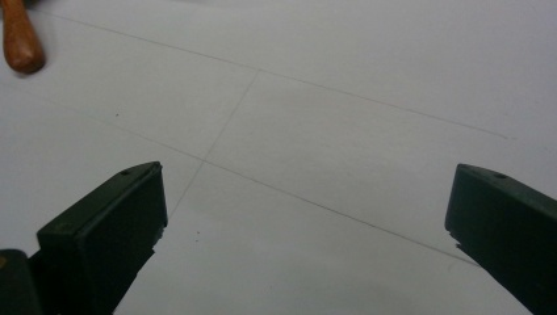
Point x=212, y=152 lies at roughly 209 millimeters from the camera.
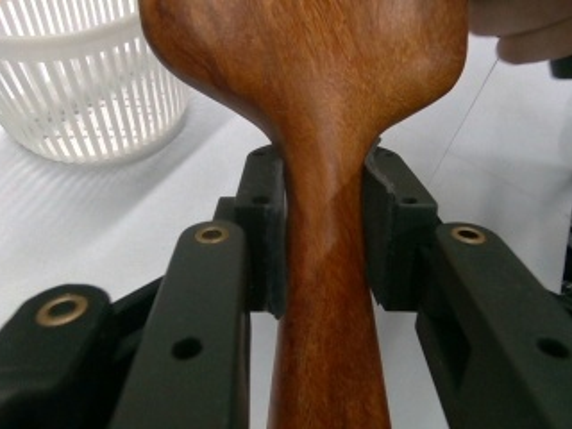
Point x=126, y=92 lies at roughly 220 millimeters from the camera.
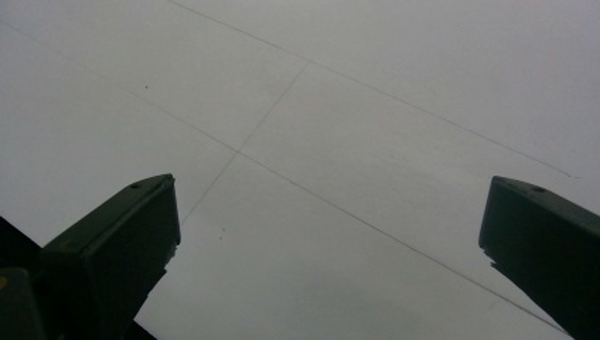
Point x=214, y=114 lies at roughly 214 millimeters from the camera.
